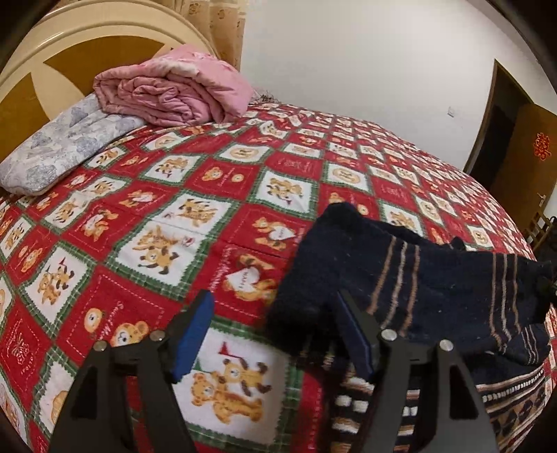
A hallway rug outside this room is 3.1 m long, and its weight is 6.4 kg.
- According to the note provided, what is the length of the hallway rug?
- The hallway rug is stated to be 3.1 m long.
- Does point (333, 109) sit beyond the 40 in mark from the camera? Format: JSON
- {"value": true}
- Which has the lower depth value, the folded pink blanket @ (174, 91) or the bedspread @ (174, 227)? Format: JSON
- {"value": "bedspread"}
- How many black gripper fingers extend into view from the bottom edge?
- Two fingers.
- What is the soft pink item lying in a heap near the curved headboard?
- It appears to be a folded blanket.
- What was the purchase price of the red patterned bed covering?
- The photo cannot show its price.
